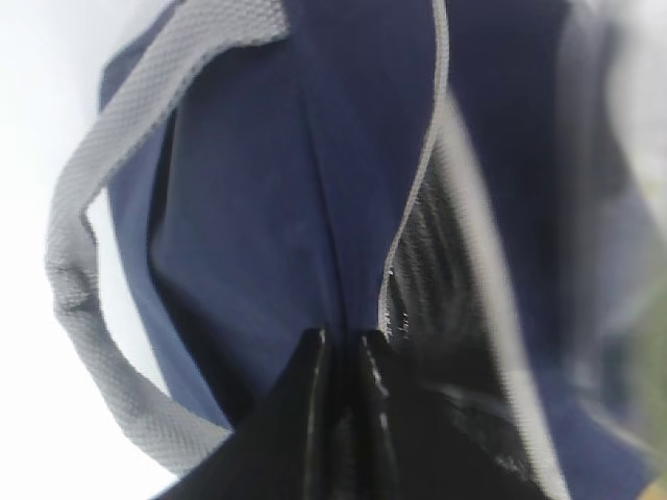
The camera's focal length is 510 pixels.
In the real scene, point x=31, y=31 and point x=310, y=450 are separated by 342 mm, point to point.
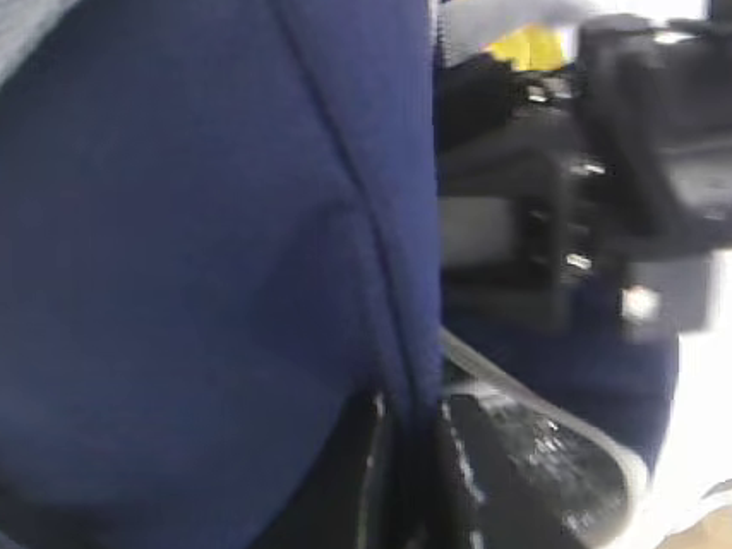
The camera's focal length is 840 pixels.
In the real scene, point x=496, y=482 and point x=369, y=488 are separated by 14 mm, point to point.
